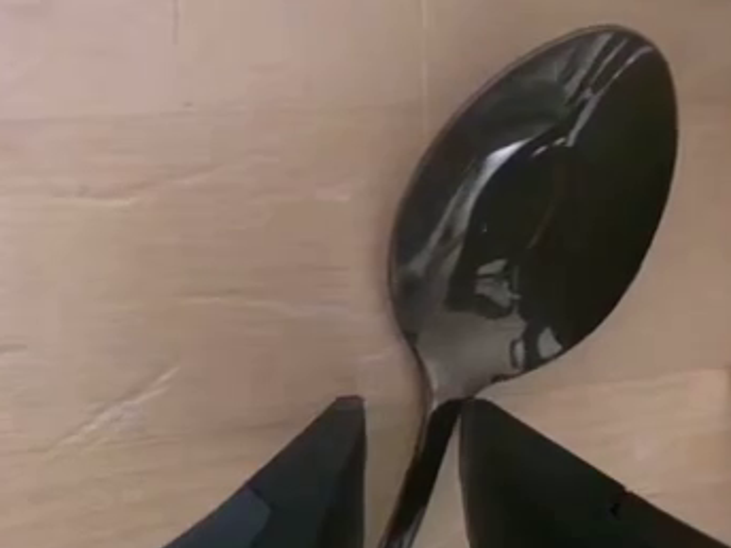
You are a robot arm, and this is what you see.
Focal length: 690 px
Question: what is distance of the surface at (551, 370) to the camera
(in centimeters) Use a full sentence.
Answer: The distance from the camera to the surface at (551, 370) is 10.6 centimeters.

Question: The surface at (551, 370) and the surface at (483, 440): distance (centimeters)? Use a full sentence.
Answer: The Euclidean distance from the surface at (551, 370) to the surface at (483, 440) measures 2.8 centimeters.

Question: Estimate the distance that separates the surface at (423, 544) and the surface at (11, 519). (in centimeters) Use a full sentence.
Answer: The direct distance between the surface at (423, 544) and the surface at (11, 519) works out to 6.2 centimeters.

Question: Between the surface at (483, 440) and the surface at (423, 544), how much farther out is the latter (centimeters)? Use a full sentence.
Answer: Along the optical axis, the surface at (423, 544) is offset behind the surface at (483, 440) by 2.4 centimeters.

Question: Checking: how far is the surface at (566, 440) from my camera right now (centimeters)? Use a full sentence.
Answer: The camera is separated from the surface at (566, 440) by 10.9 centimeters.

Question: Depth estimate for the surface at (226, 270), please. (in centimeters) Tell me briefly.
Answer: The camera depth at the surface at (226, 270) is 10.1 centimeters.

Question: Guess how far the surface at (712, 166) is from the lens. (in centimeters) Tell me briefly.
Answer: The depth of the surface at (712, 166) is 10.9 centimeters.

Question: Straight-line distance, the surface at (712, 166) to the surface at (566, 440) (centimeters)? Use a full sentence.
Answer: The surface at (566, 440) lies at a distance from the surface at (712, 166) of about 4.9 centimeters.

